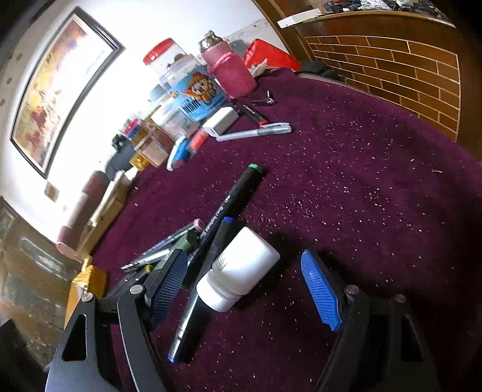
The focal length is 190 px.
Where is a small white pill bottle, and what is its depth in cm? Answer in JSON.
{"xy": [241, 268], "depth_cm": 11.1}
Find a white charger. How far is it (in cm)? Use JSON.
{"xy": [221, 121], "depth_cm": 29.8}
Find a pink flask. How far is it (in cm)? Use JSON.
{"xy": [232, 72], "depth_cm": 32.4}
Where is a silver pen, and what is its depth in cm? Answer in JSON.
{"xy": [253, 133], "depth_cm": 23.9}
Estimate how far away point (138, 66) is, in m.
1.080
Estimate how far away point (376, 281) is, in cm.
8.1
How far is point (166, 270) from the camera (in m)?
0.089
